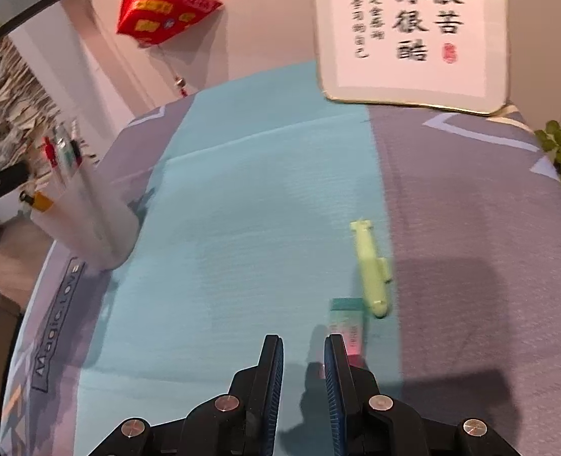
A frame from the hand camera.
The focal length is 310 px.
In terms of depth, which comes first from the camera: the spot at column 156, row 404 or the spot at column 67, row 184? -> spot at column 156, row 404
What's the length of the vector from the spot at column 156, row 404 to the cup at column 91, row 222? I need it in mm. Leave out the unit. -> 162
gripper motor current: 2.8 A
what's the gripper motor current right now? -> the gripper motor current is 2.8 A.
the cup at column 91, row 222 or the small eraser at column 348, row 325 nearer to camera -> small eraser
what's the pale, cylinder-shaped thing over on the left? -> it's a holder with pens and similar things standing in it.
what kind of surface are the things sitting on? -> a blue and purple-grey mat
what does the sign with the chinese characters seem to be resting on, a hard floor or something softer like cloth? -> something softer, like cloth
